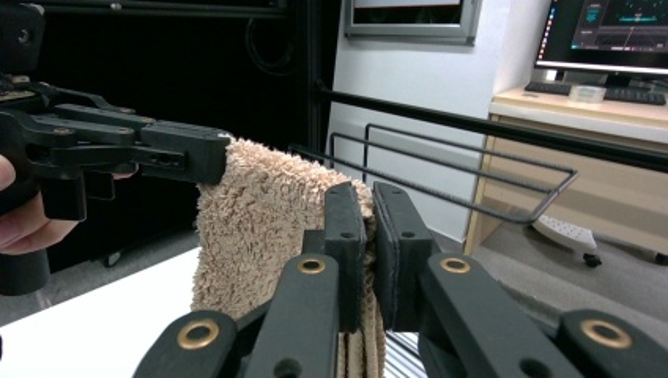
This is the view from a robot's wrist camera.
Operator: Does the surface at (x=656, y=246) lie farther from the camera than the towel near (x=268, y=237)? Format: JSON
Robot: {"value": true}
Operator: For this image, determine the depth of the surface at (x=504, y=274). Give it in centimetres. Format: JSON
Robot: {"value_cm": 144.8}
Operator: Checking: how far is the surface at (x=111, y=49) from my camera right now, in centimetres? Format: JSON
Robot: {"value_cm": 107.8}
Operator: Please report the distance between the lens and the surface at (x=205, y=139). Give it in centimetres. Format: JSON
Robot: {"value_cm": 16.2}
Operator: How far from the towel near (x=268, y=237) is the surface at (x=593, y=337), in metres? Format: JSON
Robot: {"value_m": 0.133}
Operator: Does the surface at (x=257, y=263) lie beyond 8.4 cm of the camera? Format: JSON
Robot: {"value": true}
